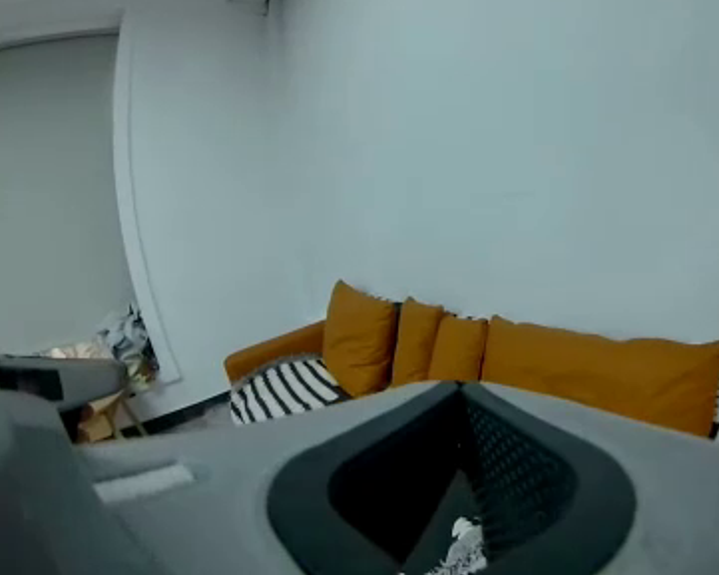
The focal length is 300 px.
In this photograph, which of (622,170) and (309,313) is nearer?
(622,170)

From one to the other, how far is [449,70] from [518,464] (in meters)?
0.898

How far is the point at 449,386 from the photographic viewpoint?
0.105m

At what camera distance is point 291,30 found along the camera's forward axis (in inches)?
57.84

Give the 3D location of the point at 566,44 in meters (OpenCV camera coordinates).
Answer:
(0.392, -0.501, 0.396)

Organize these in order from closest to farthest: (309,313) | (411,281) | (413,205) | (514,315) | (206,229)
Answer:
(514,315) → (413,205) → (411,281) → (206,229) → (309,313)

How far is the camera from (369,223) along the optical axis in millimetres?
1182

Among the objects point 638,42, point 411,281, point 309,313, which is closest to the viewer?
point 638,42

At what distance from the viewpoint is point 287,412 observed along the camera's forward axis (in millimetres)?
1121

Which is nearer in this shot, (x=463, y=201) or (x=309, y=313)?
(x=463, y=201)

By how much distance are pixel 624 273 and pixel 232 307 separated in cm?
195.8

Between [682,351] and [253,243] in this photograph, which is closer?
[682,351]

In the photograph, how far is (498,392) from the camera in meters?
0.096

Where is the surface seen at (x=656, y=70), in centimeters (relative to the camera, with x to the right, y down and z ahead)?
(49.7, -38.0, 27.4)

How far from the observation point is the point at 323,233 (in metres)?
1.558

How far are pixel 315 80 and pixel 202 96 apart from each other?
0.837 m

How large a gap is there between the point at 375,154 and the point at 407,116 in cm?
21.1

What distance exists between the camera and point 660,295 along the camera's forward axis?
400mm

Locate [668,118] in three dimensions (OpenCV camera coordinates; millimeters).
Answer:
(518, -287, 290)

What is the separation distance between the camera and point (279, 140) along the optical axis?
1839mm

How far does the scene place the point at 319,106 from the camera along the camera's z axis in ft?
4.346

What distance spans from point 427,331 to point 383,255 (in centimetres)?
38.8

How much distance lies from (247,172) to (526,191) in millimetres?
1711
